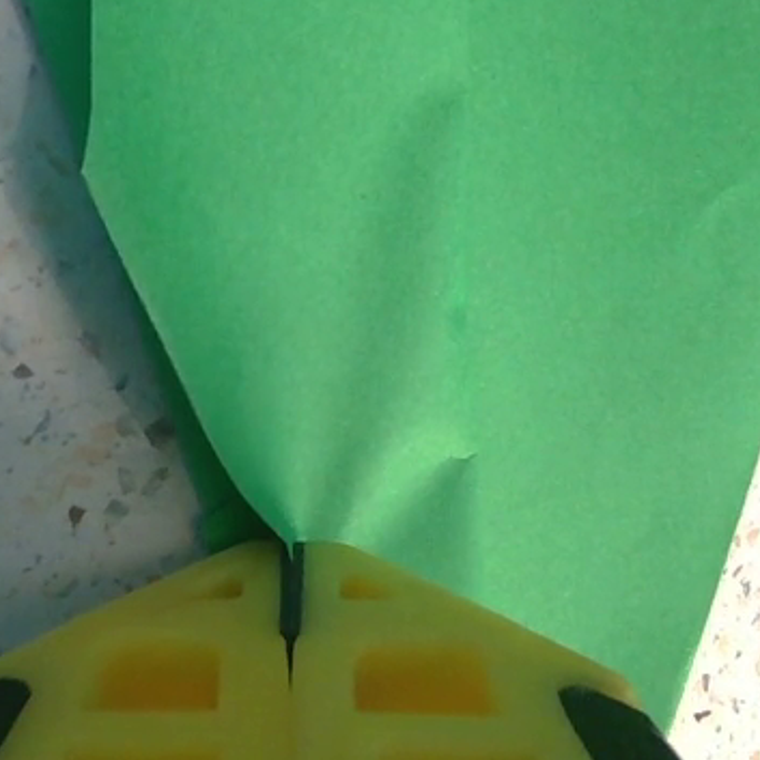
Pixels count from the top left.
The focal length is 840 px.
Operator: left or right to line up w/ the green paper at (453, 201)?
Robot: right
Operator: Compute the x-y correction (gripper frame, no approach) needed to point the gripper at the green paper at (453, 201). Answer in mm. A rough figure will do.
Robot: right by 19 millimeters / up by 35 millimeters
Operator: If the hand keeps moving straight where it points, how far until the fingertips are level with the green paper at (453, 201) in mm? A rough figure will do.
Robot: 29 millimeters
